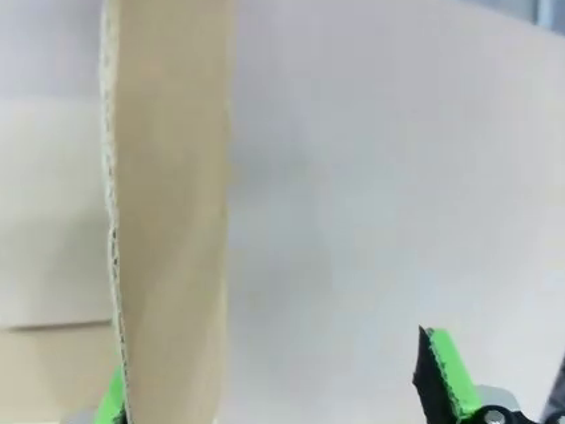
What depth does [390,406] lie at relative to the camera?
0.439m

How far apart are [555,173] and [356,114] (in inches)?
9.60

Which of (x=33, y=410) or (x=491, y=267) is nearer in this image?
(x=33, y=410)

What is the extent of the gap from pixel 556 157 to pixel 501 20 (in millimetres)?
154

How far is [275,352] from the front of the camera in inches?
14.83

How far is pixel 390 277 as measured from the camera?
1.302 ft

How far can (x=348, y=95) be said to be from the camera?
13.52 inches

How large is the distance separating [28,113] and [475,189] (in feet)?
1.172

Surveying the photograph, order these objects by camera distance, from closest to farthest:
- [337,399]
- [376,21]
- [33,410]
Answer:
[33,410]
[376,21]
[337,399]

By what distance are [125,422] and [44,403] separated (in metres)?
0.149

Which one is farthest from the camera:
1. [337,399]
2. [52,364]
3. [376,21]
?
[337,399]

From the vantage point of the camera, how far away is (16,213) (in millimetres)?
278

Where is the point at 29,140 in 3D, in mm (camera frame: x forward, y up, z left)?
(271, 46, 155)

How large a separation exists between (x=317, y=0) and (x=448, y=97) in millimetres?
136

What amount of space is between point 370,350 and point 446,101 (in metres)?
0.221

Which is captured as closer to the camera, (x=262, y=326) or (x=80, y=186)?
(x=80, y=186)

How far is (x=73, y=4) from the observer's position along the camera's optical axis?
260mm

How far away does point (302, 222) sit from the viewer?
0.356 meters

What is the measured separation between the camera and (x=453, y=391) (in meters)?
0.113

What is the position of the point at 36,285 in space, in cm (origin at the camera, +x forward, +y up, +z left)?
(29.2, -4.7, 16.3)

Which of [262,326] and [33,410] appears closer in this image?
[33,410]

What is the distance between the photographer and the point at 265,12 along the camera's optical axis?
30.7cm

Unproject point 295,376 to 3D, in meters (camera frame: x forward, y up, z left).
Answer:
(0.390, -0.137, -0.012)
